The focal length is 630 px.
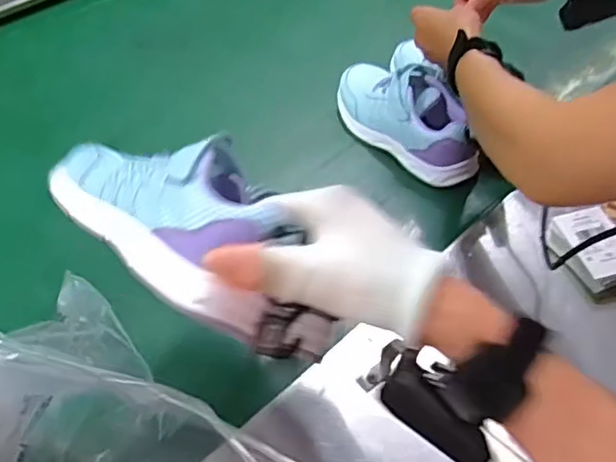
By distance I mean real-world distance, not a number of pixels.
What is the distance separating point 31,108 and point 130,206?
53.8cm

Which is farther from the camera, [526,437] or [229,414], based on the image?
[229,414]

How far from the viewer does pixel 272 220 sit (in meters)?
0.347

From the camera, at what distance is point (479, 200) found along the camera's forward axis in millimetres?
684

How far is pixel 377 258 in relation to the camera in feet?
1.059

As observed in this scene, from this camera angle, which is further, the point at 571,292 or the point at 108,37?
the point at 108,37

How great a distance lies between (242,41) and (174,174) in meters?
0.639

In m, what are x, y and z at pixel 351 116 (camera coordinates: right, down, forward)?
(0.051, -0.136, 0.745)

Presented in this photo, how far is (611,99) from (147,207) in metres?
0.301

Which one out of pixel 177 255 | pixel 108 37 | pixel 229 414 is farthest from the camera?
pixel 108 37

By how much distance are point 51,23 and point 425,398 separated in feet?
2.819

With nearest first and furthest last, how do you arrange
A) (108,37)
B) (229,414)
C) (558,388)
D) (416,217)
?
(558,388)
(229,414)
(416,217)
(108,37)

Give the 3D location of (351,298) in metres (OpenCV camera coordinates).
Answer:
(0.022, 0.035, 0.326)

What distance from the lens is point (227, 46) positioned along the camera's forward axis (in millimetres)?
957

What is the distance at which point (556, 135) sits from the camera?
1.455 ft

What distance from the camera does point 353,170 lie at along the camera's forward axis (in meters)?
0.701

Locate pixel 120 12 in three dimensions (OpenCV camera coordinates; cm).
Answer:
(-29.4, -34.2, 98.5)

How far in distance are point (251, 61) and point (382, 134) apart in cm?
32.3

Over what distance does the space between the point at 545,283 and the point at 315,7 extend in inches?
25.35

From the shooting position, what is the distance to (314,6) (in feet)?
3.344

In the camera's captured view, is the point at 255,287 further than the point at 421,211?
No

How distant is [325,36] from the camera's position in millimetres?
968

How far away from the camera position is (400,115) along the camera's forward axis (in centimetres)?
68.4
